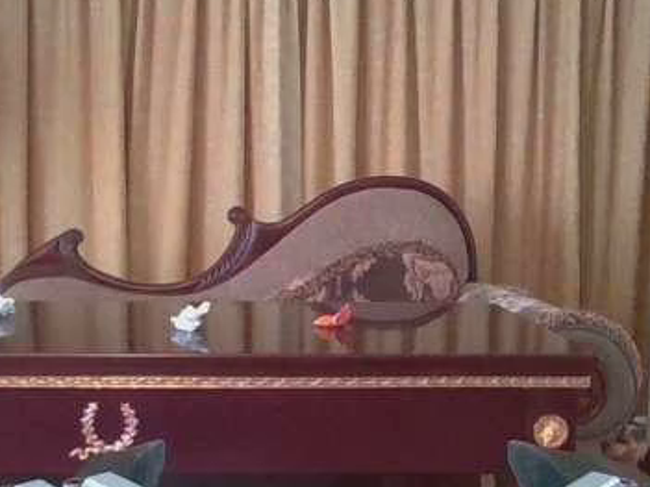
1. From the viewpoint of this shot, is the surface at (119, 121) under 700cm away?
yes
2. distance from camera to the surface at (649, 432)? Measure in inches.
104.6in
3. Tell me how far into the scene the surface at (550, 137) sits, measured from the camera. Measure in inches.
123.4in
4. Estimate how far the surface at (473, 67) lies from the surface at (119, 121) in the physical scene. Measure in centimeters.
146.4cm
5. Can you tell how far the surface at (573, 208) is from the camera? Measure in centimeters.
306.5cm
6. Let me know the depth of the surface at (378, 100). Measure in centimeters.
307.0cm
